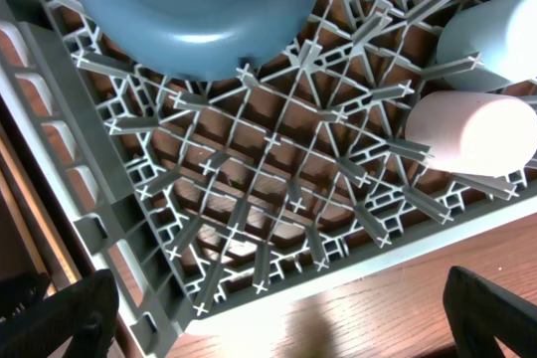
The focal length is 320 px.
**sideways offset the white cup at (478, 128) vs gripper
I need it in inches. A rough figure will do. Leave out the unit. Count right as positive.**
5

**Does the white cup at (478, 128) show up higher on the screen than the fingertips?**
Yes

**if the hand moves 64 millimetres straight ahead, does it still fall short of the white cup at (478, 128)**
Yes

